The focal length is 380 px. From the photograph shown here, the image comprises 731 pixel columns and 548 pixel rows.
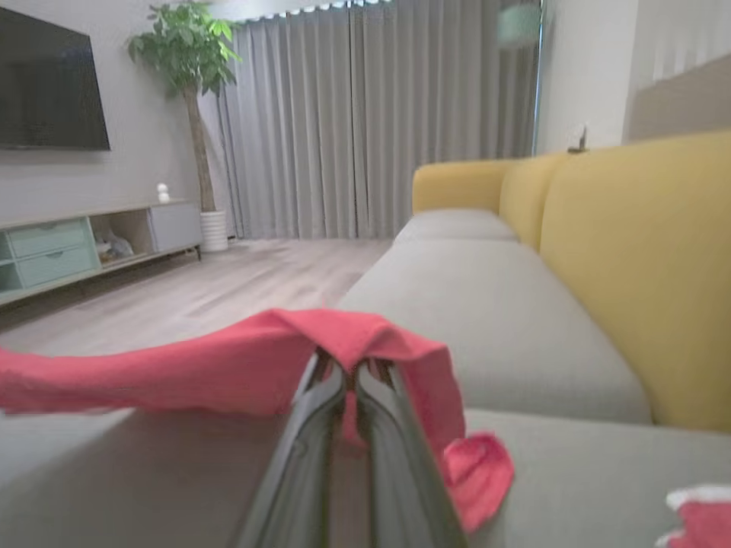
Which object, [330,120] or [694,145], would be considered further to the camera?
[330,120]

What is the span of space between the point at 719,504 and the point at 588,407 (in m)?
0.285

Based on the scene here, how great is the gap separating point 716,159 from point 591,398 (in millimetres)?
382

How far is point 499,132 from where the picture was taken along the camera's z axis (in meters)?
3.359

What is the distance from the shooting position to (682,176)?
23.69 inches

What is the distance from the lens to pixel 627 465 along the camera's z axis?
1.055 ft

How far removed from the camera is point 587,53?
2.000 metres

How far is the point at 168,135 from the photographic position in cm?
313.2

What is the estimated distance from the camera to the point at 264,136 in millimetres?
3761

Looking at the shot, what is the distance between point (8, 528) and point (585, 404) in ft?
2.075

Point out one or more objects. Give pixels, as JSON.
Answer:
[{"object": "red fabric", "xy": [225, 365]}]

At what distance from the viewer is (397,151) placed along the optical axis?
3.553 meters

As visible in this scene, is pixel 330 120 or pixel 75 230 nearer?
pixel 75 230

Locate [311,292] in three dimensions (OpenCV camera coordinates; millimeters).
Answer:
(-306, 106, 2087)

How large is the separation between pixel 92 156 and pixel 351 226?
2.174 m

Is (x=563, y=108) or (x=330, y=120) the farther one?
(x=330, y=120)

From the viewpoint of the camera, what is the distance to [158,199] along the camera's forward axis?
288.7 centimetres

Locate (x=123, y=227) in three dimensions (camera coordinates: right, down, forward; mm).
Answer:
(-1687, -324, 2552)
